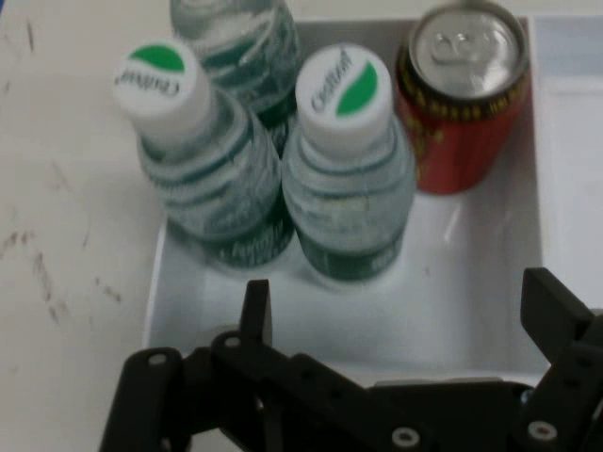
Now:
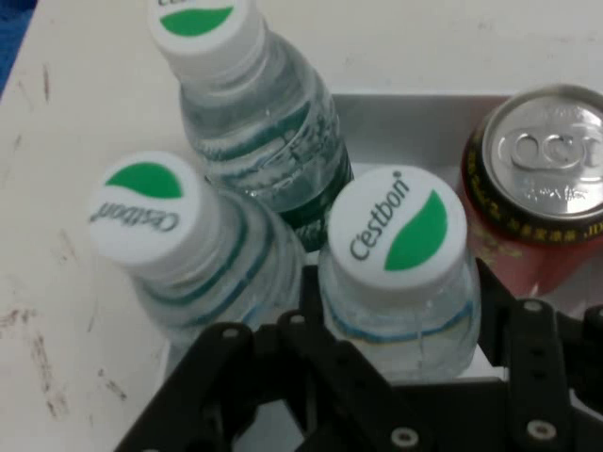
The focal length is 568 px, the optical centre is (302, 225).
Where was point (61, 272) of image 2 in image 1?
[55, 199]
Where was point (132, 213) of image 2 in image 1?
[146, 80]
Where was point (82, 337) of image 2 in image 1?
[78, 252]
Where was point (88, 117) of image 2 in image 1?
[71, 64]
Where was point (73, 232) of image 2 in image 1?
[63, 164]
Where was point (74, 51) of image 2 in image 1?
[55, 7]
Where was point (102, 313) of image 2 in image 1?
[95, 231]
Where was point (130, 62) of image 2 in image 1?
[107, 15]
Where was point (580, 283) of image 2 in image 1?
[498, 180]
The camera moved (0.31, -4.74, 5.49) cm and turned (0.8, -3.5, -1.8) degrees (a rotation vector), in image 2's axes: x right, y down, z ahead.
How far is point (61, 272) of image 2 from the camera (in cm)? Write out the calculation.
Match in image 1: (55, 199)
Lens distortion: small
With the camera's turn undone = (55, 199) rotated by (-0.8, 3.5, 1.8) degrees = (96, 200)
Shift in y = 200 - 272 = -72 px
Pixels from centre = 200 - 225 = -25 px
Depth = (focal length * move down - pixels from centre * move ahead) / shift = (568 * (-4.74) - (-25) * 5.49) / (-72) = (-2692.32 - (-137.25)) / (-72) = -2555.07 / (-72) = 35.5 cm
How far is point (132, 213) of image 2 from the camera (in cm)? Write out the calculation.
Match in image 1: (146, 80)
Lens distortion: small
With the camera's turn undone = (146, 80) rotated by (-0.8, 3.5, 1.8) degrees = (188, 86)
Shift in y = 86 - 213 = -127 px
Pixels from centre = 86 - 225 = -139 px
Depth = (focal length * move down - pixels from centre * move ahead) / shift = (568 * (-4.74) - (-139) * 5.49) / (-127) = (-2692.32 - (-763.11)) / (-127) = -1929.21 / (-127) = 15.2 cm
